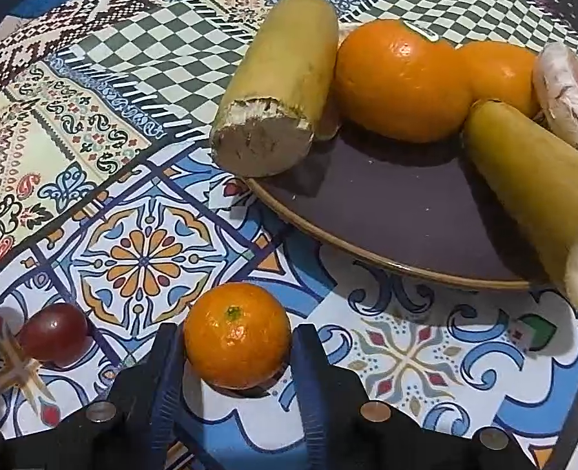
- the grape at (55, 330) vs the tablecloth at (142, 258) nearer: the grape
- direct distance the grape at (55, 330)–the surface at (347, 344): 0.101 m
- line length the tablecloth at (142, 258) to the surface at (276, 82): 0.084 m
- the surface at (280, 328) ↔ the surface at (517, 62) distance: 0.172 m
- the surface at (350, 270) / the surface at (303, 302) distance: 0.022 m
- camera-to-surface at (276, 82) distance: 0.128 m
